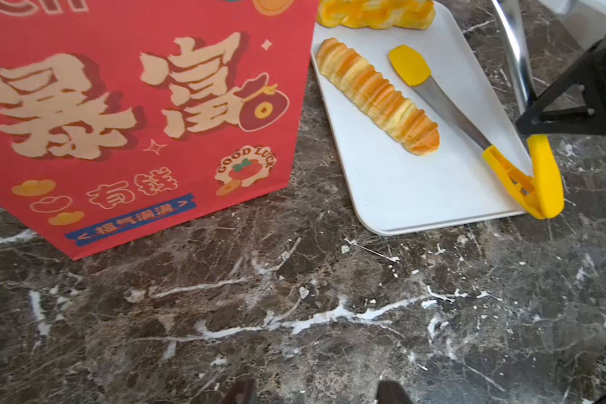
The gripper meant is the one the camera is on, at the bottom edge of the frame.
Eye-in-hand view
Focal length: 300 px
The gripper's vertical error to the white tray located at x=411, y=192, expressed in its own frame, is 49 mm down.
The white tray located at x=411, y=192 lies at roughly 368 mm from the camera.
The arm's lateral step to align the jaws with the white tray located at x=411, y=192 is 116 mm to the right.
